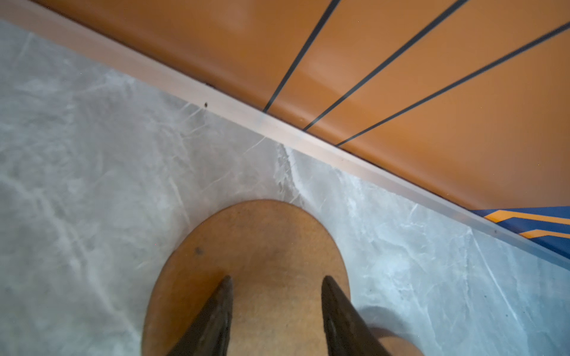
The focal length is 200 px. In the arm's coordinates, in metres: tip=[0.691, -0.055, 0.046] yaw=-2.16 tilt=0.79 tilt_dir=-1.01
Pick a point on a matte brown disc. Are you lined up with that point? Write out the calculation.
Matte brown disc: at (255, 246)
Going straight down, the gripper lands at: (264, 281)
Gap right in the image ≈ -0.006 m
Gap up in the image ≈ 0.018 m
Image right, in the arm's axes = (cos(yaw), sin(yaw)) = (cos(-2.16), sin(-2.16)) = (-0.556, -0.831)
Image up, in the arm's axes = (-sin(yaw), cos(yaw)) = (0.831, -0.556)
Move = gap right × image right + gap up × image up = -0.006 × (-0.556, -0.831) + 0.018 × (0.831, -0.556) = (0.018, -0.005) m
New position = tip + move = (0.691, -0.055) + (0.018, -0.005) = (0.709, -0.060) m
Length of the move = √(0.018² + (-0.005)²) = 0.019 m
Lined up (within 0.02 m)? 0.019 < 0.02, so yes
